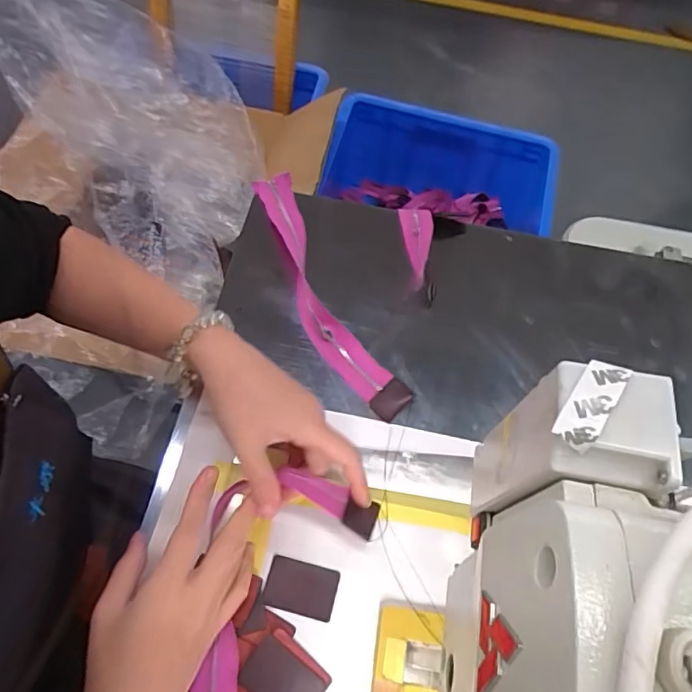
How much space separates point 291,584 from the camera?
396mm

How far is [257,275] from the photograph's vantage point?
1.671ft

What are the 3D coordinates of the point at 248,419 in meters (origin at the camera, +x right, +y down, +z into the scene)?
(-0.067, 0.050, 0.365)

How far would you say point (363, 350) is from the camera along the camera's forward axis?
47.8cm

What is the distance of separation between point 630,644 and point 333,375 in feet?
1.119

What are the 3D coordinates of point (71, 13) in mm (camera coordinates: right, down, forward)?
(-395, -477, 770)

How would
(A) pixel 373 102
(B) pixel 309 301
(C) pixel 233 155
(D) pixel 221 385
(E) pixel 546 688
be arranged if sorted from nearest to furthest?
(E) pixel 546 688
(D) pixel 221 385
(B) pixel 309 301
(C) pixel 233 155
(A) pixel 373 102

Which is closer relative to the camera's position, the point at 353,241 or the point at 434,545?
the point at 434,545

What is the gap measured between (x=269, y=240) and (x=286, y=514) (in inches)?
10.16

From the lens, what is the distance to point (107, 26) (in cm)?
81.3

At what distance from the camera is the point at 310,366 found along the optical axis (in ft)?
1.576

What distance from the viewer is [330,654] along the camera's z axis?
37.7cm

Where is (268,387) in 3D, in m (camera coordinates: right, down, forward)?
(-0.055, 0.029, 0.378)

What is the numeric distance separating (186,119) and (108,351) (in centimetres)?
39.8

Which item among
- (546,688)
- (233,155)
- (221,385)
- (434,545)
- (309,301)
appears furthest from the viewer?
(233,155)

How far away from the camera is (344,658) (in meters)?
0.376

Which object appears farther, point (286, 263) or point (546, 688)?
point (286, 263)

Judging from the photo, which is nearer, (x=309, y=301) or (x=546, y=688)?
(x=546, y=688)

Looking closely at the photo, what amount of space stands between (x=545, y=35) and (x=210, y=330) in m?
2.255

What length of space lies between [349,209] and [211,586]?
37.2cm

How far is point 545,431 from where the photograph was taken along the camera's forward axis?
0.201 m

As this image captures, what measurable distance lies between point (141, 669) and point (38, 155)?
723 mm

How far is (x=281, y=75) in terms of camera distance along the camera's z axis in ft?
2.980
